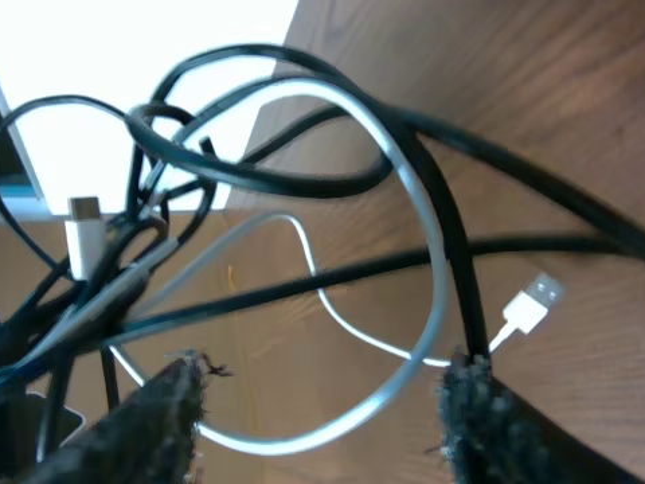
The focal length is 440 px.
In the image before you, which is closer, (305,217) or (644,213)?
(644,213)

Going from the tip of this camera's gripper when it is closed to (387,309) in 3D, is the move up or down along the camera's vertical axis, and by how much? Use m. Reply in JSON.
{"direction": "down", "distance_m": 0.025}

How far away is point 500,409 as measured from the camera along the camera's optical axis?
0.076m

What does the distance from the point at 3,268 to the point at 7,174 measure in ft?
0.642

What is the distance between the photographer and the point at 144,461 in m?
0.080

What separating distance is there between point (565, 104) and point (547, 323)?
11.4 centimetres

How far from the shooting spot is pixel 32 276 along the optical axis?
81.2 cm

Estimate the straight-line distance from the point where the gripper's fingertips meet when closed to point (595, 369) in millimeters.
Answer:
182

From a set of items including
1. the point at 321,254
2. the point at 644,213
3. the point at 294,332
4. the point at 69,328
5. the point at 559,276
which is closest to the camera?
the point at 69,328

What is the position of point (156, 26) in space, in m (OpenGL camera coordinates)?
(-0.200, 0.260, -0.516)

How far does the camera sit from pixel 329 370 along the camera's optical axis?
1.650 feet

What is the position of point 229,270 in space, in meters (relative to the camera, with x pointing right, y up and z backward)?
(-0.207, -0.064, -0.960)

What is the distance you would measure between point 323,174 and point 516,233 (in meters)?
0.270

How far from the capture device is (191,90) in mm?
629

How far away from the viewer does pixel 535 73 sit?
234mm

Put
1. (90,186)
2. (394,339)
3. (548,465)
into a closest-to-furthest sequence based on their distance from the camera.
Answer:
(548,465), (394,339), (90,186)

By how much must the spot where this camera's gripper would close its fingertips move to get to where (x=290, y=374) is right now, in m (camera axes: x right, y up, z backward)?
(-0.043, -0.157, -0.534)

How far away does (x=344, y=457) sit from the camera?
0.480 metres

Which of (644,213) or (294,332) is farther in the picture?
(294,332)

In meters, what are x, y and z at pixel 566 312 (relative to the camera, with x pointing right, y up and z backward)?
(0.125, -0.036, -0.226)

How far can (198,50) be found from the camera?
562mm

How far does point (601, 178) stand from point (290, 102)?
1.409 feet

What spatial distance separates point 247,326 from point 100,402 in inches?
11.51

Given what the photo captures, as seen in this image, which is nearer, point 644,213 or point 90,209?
point 90,209

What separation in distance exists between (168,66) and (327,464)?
55.0 cm

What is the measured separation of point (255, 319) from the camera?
2.573 ft

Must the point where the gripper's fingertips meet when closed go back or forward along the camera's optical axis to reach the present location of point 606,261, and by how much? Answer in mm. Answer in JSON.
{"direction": "forward", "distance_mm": 111}
